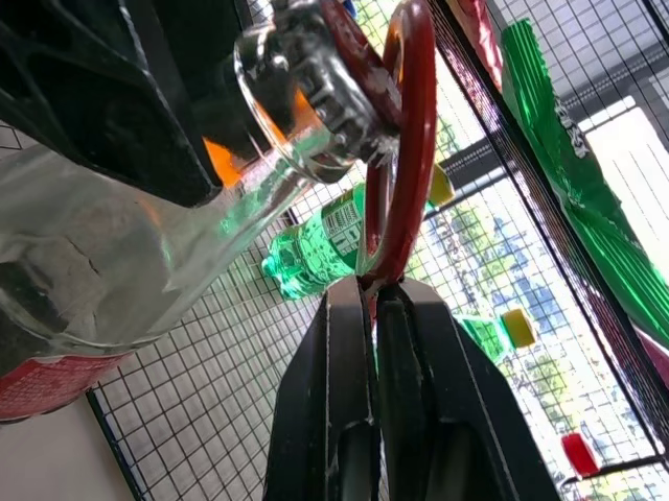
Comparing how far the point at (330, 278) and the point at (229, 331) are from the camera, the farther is the point at (330, 278).
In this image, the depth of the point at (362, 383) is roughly 6.1 cm.
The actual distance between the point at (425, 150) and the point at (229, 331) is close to 23.3 cm.
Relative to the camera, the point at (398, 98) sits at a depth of 6.6 cm.
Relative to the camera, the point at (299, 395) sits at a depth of 6.2 cm.
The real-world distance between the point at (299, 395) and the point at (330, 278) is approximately 26.6 cm.
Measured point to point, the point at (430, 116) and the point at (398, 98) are 0.6 cm apart.
